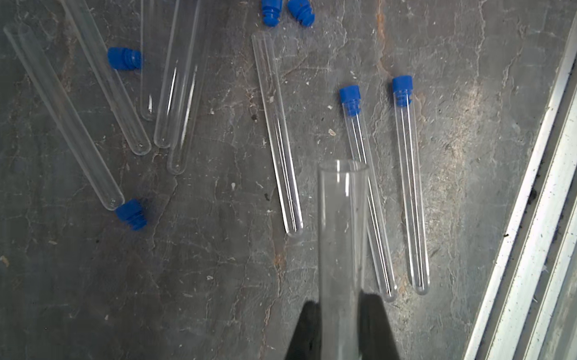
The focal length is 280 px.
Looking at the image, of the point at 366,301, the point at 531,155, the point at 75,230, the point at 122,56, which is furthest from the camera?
the point at 75,230

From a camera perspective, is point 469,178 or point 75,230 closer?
point 469,178

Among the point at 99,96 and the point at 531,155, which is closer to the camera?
the point at 531,155

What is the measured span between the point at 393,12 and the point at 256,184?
0.17m

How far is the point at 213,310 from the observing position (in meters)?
0.25

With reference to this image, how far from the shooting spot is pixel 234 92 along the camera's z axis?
0.23 metres

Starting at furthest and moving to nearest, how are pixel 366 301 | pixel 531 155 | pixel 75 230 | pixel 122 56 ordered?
1. pixel 75 230
2. pixel 122 56
3. pixel 531 155
4. pixel 366 301

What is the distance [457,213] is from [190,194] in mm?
215

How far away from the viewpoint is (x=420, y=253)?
21.7 centimetres

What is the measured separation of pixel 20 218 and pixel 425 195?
0.32 m

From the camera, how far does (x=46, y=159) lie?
26.1cm

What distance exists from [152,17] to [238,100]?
9.2cm

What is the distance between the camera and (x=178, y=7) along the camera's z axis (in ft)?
0.77

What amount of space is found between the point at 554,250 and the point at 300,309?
21.1 cm

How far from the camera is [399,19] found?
8.21 inches

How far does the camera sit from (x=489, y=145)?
0.666 feet

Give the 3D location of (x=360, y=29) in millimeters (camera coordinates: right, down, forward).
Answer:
(58, -113, 214)

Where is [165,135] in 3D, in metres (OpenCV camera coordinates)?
(-0.093, -0.034, 0.242)

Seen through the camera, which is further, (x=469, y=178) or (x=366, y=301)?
(x=469, y=178)

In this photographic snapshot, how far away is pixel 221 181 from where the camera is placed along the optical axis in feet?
0.79

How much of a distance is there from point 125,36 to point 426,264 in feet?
0.96

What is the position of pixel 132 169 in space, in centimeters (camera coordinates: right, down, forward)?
(-12.0, -0.9, 25.0)

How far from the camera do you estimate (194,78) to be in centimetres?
23.6
